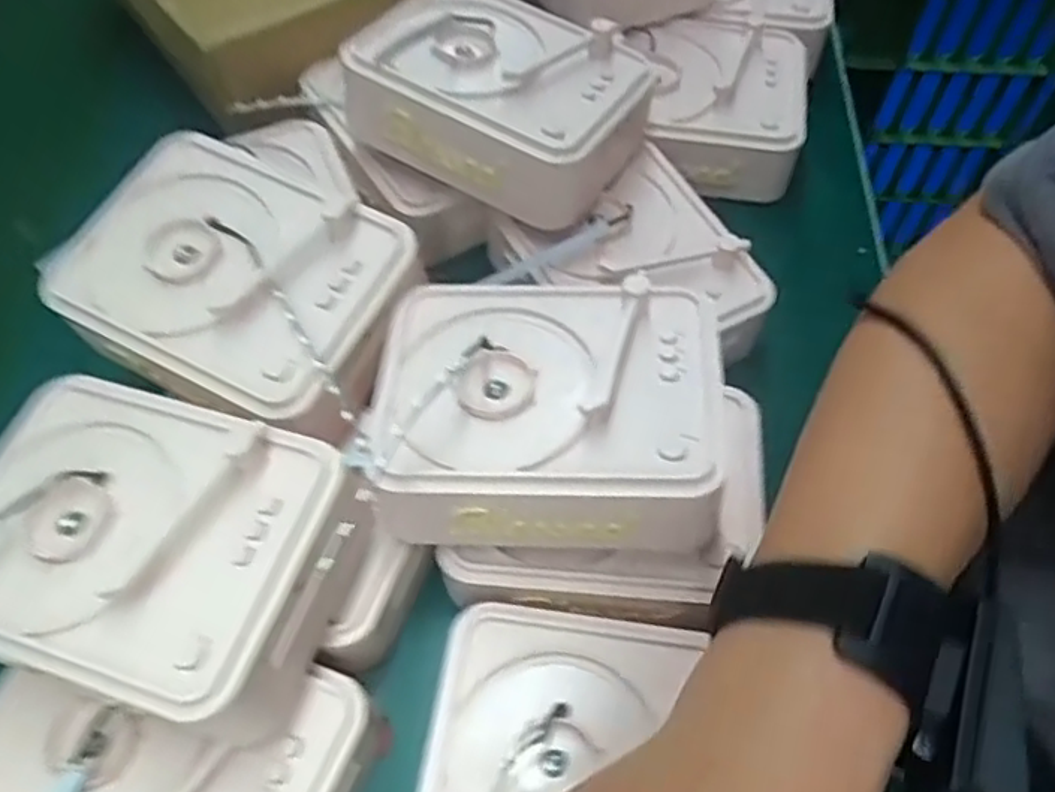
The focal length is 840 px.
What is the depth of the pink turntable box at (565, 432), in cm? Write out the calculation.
Edges: (361, 423), (723, 423)
Real span: about 14.0 cm
Span in the image = 723 - 361 = 362 px
Distance = focal length * real span / span in the image = 840 * 14.0 / 362 = 32.5 cm
